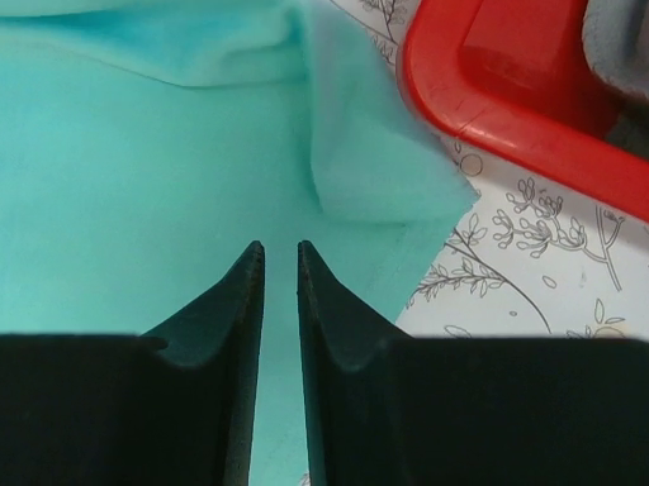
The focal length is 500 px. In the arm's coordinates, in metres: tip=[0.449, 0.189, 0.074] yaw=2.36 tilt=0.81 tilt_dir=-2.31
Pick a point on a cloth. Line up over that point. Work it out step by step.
Cloth: at (110, 112)
Spot straight below the gripper: (288, 224)
Gap right in the image ≈ -0.073 m
Gap up in the image ≈ 0.046 m
Image right, in the arm's axes = (cos(yaw), sin(yaw)) = (cos(2.36), sin(2.36)) = (-0.710, 0.704)
Image up, in the arm's axes = (-sin(yaw), cos(yaw)) = (-0.704, -0.710)
Move = gap right · image right + gap up · image up = -0.073 · (-0.710, 0.704) + 0.046 · (-0.704, -0.710) = (0.019, -0.084) m
New position = tip + move = (0.449, 0.189) + (0.019, -0.084) = (0.468, 0.105) m
Length of the move = √(0.019² + (-0.084)²) = 0.086 m
Already lined up (within 0.02 m)? 0.086 ≥ 0.02, so no
